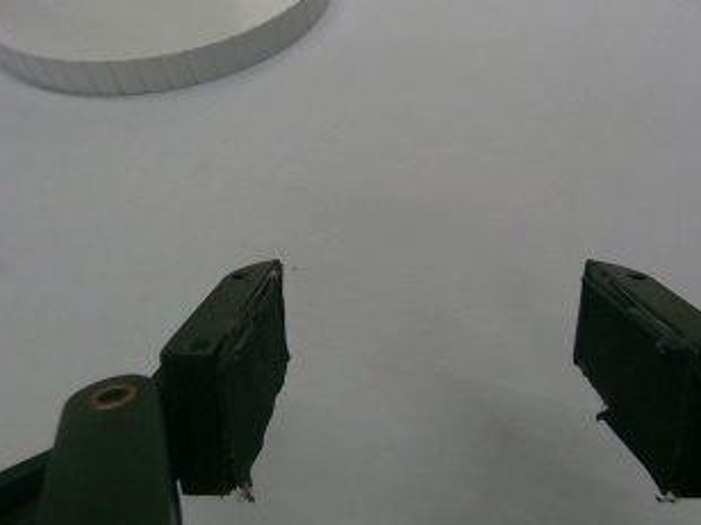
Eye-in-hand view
<question>What's the depth of the point at (606, 228) in this frame, in millimetres? Leave out the unit.</question>
<answer>159</answer>
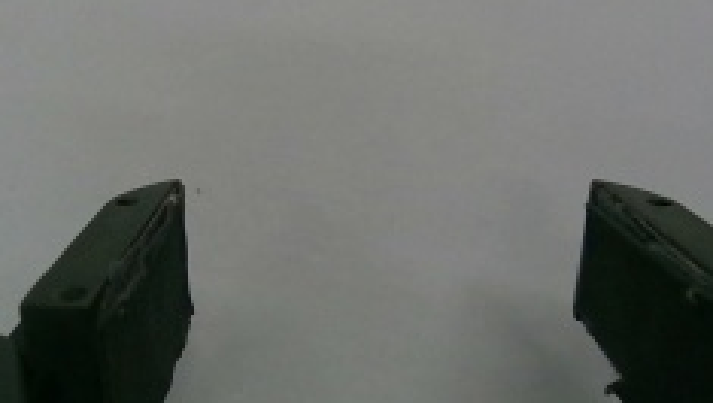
<question>What's the depth of the point at (326, 301) in this frame, in millimetres? Leave out the unit.</question>
<answer>123</answer>
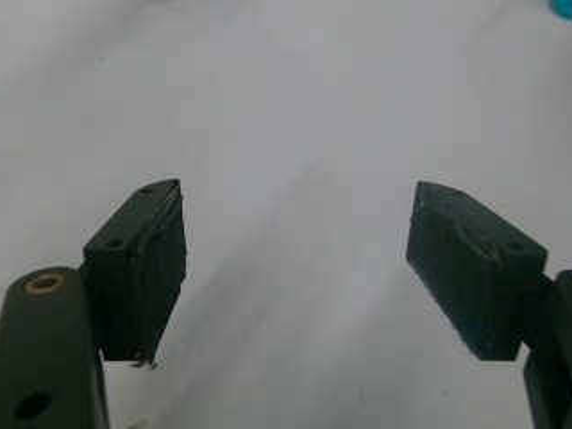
<question>What's the depth of the point at (2, 63) in this frame, in millimetres? Leave out the unit.</question>
<answer>168</answer>
